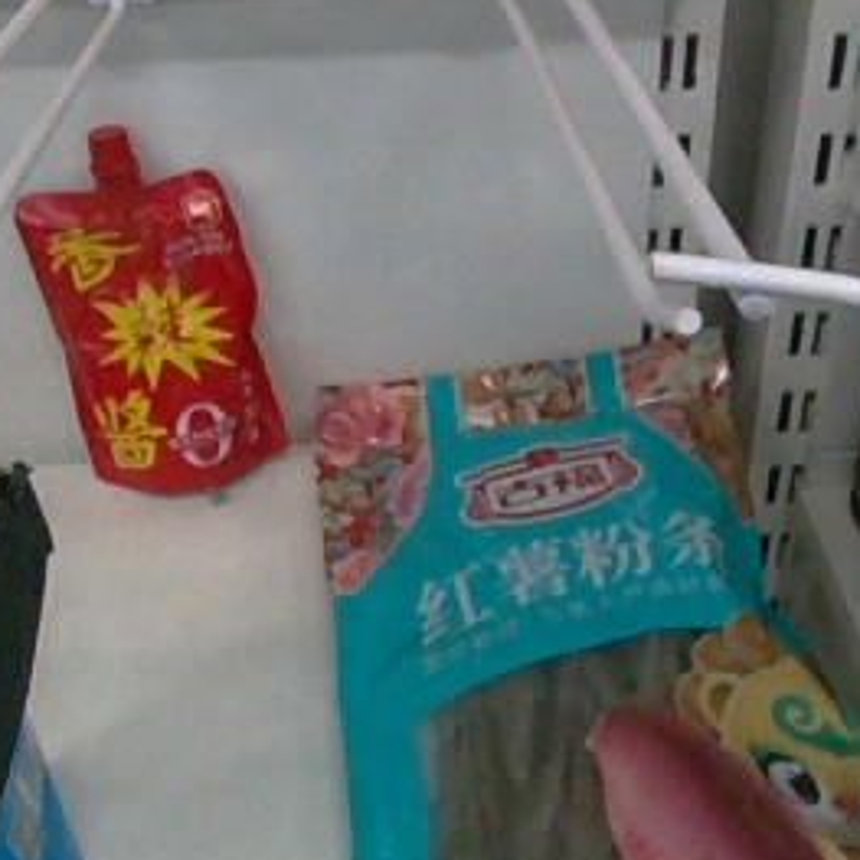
width check, the red sauce pouch vs 51 millimeters: is it wider
Return a boolean.

true

Which is farther from the spot the photo was taken from, the teal sweet-potato noodle packet or the red sauce pouch?

the red sauce pouch

